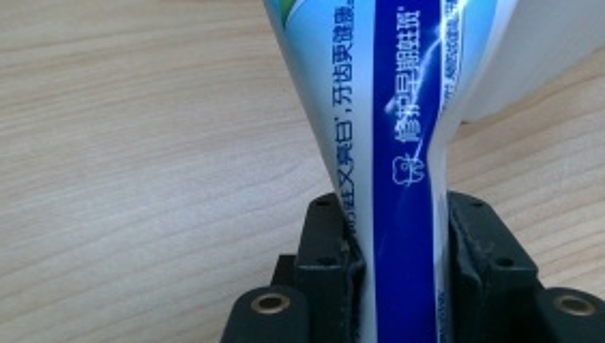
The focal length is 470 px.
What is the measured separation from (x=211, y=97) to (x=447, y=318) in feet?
0.480

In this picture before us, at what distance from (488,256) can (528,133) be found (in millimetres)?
137

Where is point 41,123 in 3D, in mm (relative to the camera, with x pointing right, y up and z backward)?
(-101, 18, -195)

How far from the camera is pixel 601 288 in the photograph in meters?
0.165

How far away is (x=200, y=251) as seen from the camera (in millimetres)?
173

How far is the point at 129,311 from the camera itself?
0.165m

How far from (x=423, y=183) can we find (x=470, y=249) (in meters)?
0.016

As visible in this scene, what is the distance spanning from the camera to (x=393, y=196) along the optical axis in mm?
78

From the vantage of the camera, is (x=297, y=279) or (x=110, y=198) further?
(x=110, y=198)

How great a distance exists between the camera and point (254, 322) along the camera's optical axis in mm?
66

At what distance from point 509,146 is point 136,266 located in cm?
15.4

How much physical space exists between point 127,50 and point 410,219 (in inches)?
6.67

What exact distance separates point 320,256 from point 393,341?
2.0 cm

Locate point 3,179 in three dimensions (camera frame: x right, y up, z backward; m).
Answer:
(-0.111, -0.003, -0.185)

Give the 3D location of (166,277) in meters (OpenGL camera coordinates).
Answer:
(-0.048, -0.038, -0.170)

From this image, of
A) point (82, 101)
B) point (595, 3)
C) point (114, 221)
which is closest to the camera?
point (595, 3)

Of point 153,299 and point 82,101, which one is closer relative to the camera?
point 153,299

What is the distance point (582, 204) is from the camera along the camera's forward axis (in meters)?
0.178

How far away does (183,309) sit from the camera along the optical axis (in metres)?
0.165

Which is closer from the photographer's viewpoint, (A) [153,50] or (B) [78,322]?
(B) [78,322]

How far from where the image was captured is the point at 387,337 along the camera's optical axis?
0.077 metres

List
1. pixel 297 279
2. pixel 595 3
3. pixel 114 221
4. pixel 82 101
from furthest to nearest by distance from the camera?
pixel 82 101 > pixel 114 221 > pixel 595 3 > pixel 297 279

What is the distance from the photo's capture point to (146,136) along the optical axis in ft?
0.629
